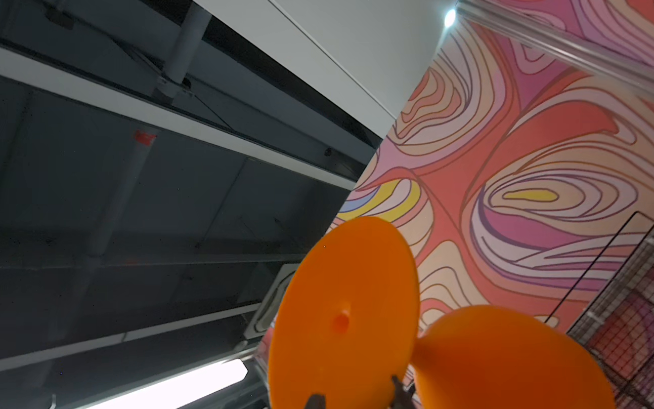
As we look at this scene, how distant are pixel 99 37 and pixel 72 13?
15.6 cm

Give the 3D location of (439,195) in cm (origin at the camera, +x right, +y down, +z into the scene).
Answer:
(26.3, -1.8, 77.1)

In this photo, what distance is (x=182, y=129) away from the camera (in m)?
1.711

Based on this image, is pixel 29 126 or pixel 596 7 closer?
pixel 596 7

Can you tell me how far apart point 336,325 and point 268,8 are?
6.078 ft

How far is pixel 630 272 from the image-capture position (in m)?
0.550

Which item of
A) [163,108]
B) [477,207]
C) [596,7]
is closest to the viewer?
[596,7]

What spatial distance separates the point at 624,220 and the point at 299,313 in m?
0.716

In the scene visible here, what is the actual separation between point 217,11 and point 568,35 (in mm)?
1422

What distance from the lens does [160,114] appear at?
1589 millimetres

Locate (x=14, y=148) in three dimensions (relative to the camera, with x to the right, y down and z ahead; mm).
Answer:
(-1670, -276, 1993)

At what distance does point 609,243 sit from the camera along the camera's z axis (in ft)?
1.914

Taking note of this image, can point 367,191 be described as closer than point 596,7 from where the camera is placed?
No

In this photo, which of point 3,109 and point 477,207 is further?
point 3,109

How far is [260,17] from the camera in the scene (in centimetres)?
171.2

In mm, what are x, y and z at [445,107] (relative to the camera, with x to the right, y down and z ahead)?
(281, -213, 785)

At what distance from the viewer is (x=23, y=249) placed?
2337 millimetres

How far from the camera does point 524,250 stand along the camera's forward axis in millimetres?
664

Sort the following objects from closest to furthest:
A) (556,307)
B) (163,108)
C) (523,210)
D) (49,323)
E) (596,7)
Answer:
(596,7)
(556,307)
(523,210)
(163,108)
(49,323)

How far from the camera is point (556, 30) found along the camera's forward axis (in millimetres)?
654

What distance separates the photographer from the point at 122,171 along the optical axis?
174.0 centimetres

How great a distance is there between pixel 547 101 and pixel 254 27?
1.456m

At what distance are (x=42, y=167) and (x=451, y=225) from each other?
93.72 inches
